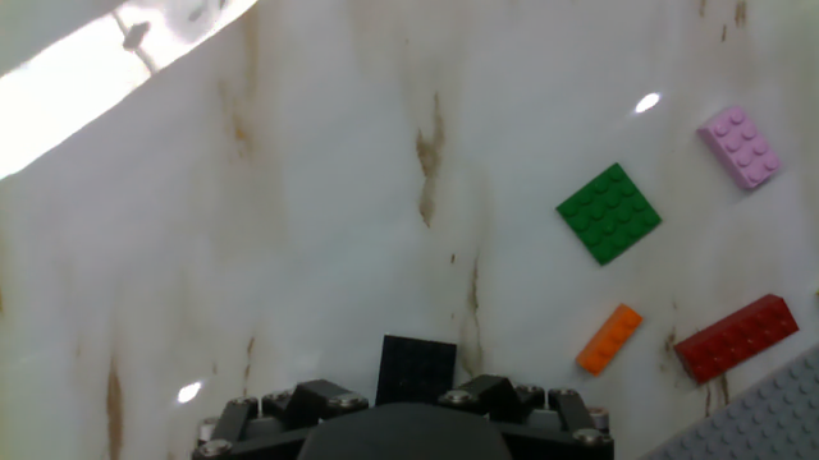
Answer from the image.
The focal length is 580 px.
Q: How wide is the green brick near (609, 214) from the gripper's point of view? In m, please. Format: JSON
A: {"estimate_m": 0.032}
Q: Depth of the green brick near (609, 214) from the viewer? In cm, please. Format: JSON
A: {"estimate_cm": 24.6}
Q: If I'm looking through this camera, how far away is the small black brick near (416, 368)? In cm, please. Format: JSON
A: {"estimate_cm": 24.6}
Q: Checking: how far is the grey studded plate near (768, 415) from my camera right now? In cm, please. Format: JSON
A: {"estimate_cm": 25.3}
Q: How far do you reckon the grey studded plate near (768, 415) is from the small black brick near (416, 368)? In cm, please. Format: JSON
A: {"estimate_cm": 15.5}
